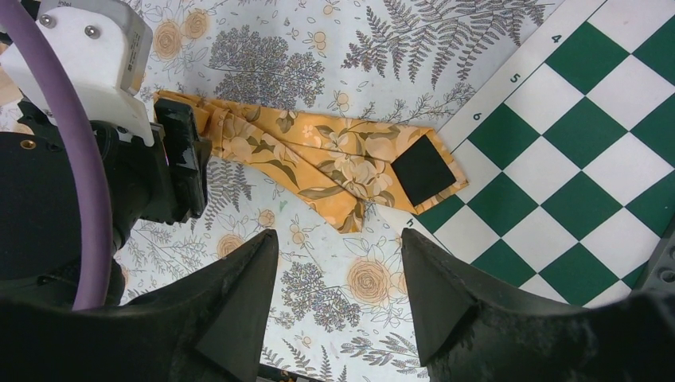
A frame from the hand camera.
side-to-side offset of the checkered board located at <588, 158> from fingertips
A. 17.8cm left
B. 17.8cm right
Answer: B. 17.8cm right
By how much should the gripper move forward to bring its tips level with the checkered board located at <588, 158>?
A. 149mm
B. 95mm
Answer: B. 95mm
